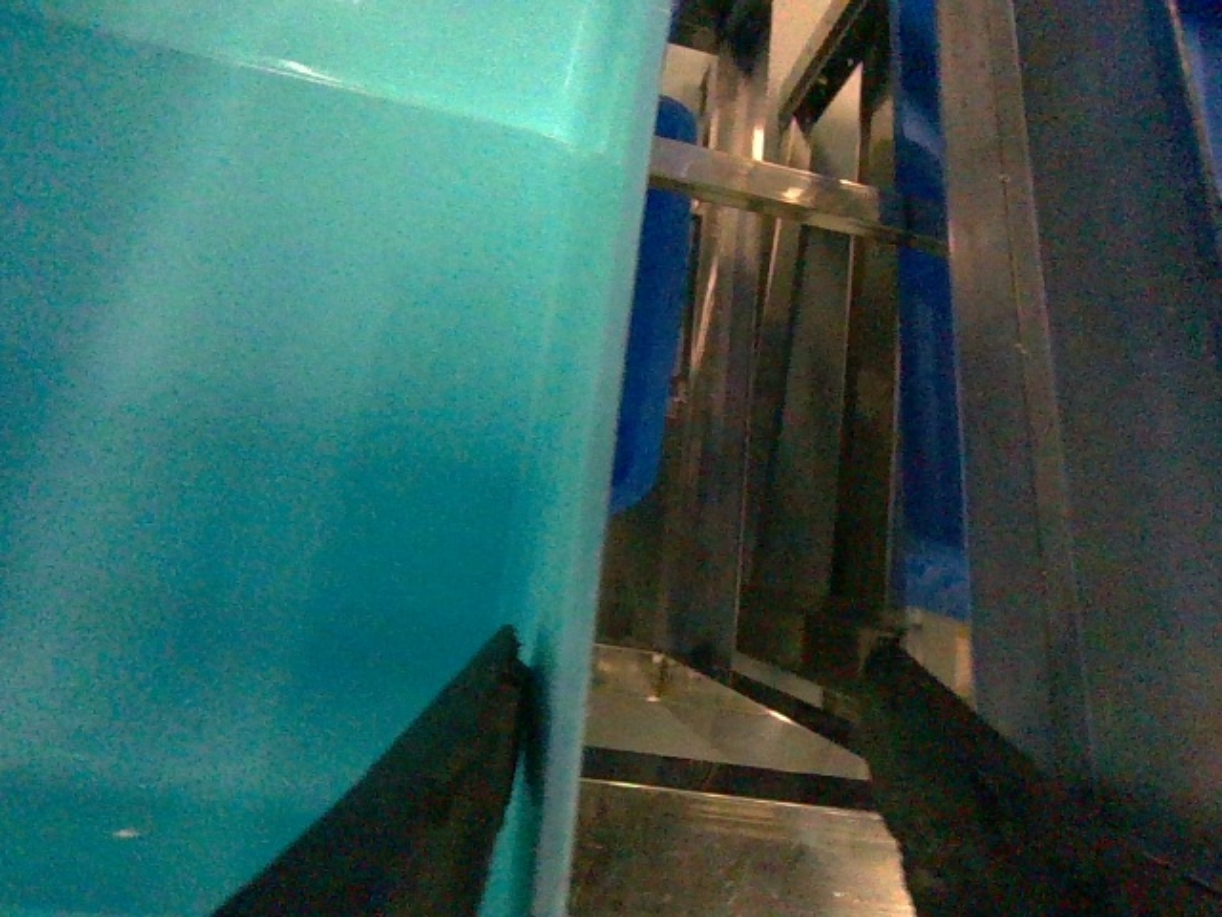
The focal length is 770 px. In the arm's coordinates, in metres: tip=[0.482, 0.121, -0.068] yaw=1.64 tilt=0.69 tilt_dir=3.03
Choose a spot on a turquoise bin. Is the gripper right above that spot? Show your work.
Turquoise bin: pixel (319, 237)
Spot straight below the gripper: (620, 623)
Offset right in the image ≈ -0.074 m
Offset up in the image ≈ 0.090 m
Image right, in the arm's axes = (cos(yaw), sin(yaw)) = (cos(1.64), sin(1.64)) = (-0.069, 0.998)
Image up, in the arm's axes = (-sin(yaw), cos(yaw)) = (-0.998, -0.069)
Move = offset right × image right + offset up × image up = -0.074 × (-0.069, 0.998) + 0.090 × (-0.998, -0.069) = (-0.085, -0.080) m
New position = tip + move = (0.482, 0.121) + (-0.085, -0.080) = (0.397, 0.041) m
Distance to move = √((-0.085)² + (-0.080)²) = 0.117 m
Lined up (within 0.02 m)? 0.117 ≥ 0.02, so no
